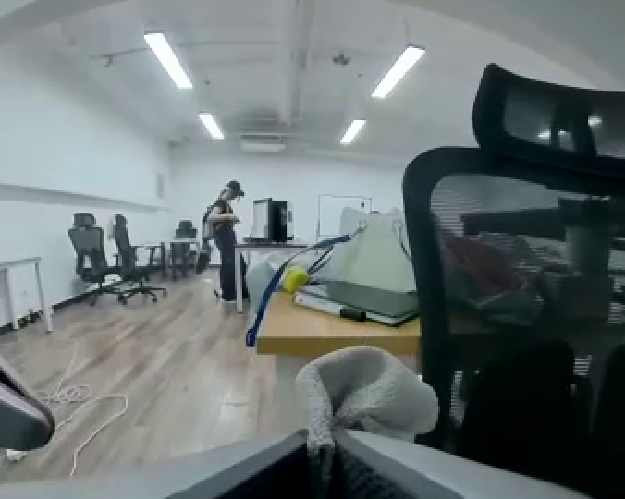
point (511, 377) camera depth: 0.26 m.
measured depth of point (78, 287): 3.21 m.
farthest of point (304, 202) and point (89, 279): Point (304, 202).
